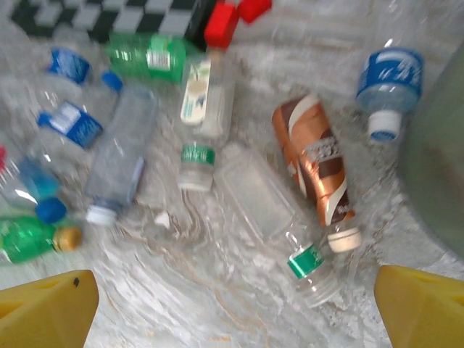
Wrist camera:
I need the image direction: is the blue label @ (x=396, y=65) up or down from the blue cap @ (x=51, y=209) in this shot?
up
In image coordinates, must the blue cap @ (x=51, y=209) move up or down to reach the crushed green bottle @ (x=155, y=56)?
up
Would you say the claw sits to the right of the blue cap @ (x=51, y=209)? True or false?
true
Will the fingertips stop short of the blue label @ (x=396, y=65) if the gripper is pushed forward 12 centimetres? True or false?
true
